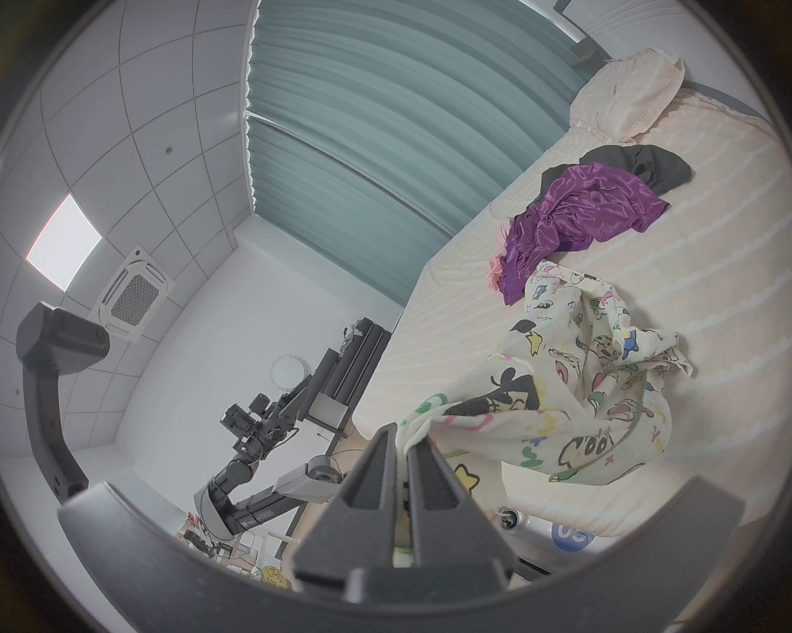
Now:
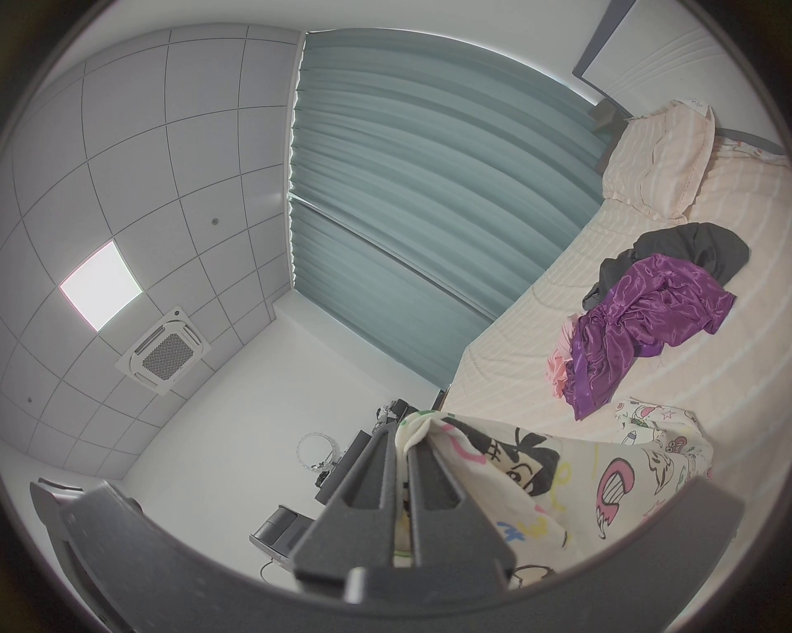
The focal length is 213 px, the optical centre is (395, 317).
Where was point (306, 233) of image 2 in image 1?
[265, 152]
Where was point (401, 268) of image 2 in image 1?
[364, 183]
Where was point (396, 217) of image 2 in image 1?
[358, 130]
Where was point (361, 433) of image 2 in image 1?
[330, 351]
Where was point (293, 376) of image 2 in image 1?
[260, 302]
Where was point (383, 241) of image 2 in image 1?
[345, 156]
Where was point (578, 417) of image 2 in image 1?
[507, 302]
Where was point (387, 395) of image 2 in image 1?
[352, 314]
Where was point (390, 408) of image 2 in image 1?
[356, 327]
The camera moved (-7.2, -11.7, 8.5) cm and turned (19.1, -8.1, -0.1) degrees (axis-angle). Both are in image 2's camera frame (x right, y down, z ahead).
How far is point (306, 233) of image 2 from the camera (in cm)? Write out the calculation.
In image 1: (265, 152)
Lens distortion: too large to triangulate
Depth by eye ≈ 241.6 cm
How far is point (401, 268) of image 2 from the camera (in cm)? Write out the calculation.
In image 1: (364, 183)
Lens distortion: too large to triangulate
Depth by eye ≈ 207.2 cm
